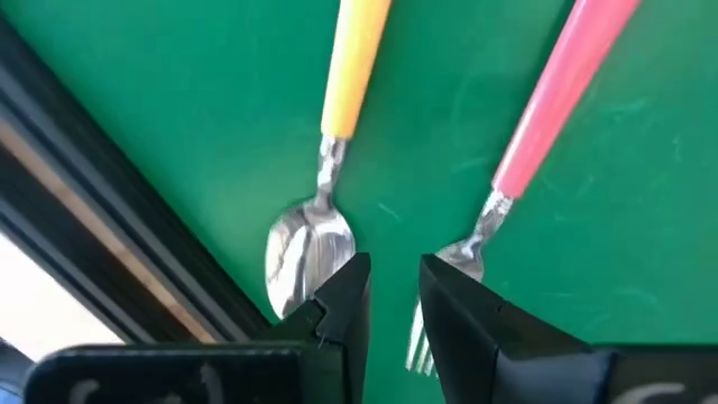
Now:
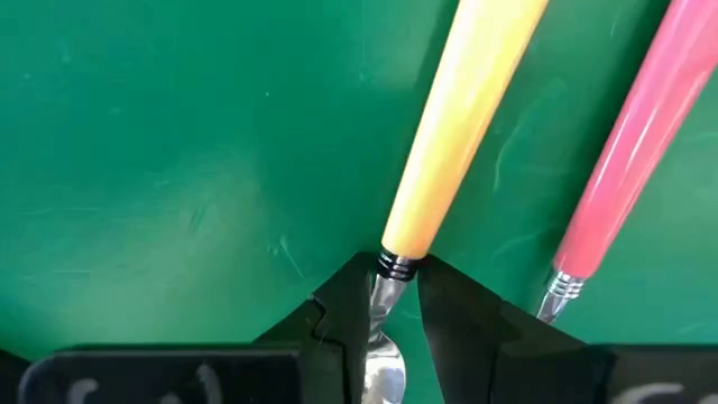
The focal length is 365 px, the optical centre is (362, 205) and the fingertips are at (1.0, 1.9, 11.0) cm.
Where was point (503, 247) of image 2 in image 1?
[459, 167]
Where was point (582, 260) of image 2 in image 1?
[512, 185]
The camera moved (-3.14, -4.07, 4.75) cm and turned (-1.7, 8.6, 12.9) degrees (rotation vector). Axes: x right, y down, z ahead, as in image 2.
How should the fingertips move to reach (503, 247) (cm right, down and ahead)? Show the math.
In image 1: (459, 167)
Lens distortion: small
Corrected for the turn = (459, 167) rotated by (1.7, -8.6, -12.9) degrees = (391, 143)
Disparity in x = 391 - 503 = -112 px
Pixels from centre = 391 - 362 = 29 px
Depth = (focal length × move right - pixels from centre × move ahead) / disparity = (365 × (-3.14) - 29 × 4.75) / (-112) = (-1146.1 - 137.75) / (-112) = -1283.85 / (-112) = 11.5 cm
Right of the camera = (x - centre x) × depth / focal length = (503 - 362) × 11.5 / 365 = 4.4 cm
Down from the camera = (y - centre y) × depth / focal length = (247 - 205) × 11.5 / 365 = 1.3 cm
From the fingertips = (right, down, depth) - fingertips = (4.4, 1.3, 11.5) - (1.0, 1.9, 11.0) = (3.4, -0.6, 0.5) cm
Would closing now pinch that exact spot? maybe
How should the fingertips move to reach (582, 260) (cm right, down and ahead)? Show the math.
In image 1: (512, 185)
Lens distortion: small
Corrected for the turn = (512, 185) rotated by (1.7, -8.6, -12.9) degrees = (443, 150)
Disparity in x = 443 - 582 = -139 px
Pixels from centre = 443 - 362 = 81 px
Depth = (focal length × move right - pixels from centre × move ahead) / disparity = (365 × (-3.14) - 81 × 4.75) / (-139) = (-1146.1 - 384.75) / (-139) = -1530.85 / (-139) = 11.0 cm
Right of the camera = (x - centre x) × depth / focal length = (582 - 362) × 11.0 / 365 = 6.6 cm
Down from the camera = (y - centre y) × depth / focal length = (260 - 205) × 11.0 / 365 = 1.7 cm
From the fingertips = (right, down, depth) - fingertips = (6.6, 1.7, 11.0) - (1.0, 1.9, 11.0) = (5.6, -0.2, 0.0) cm
Would closing now pinch that exact spot? no
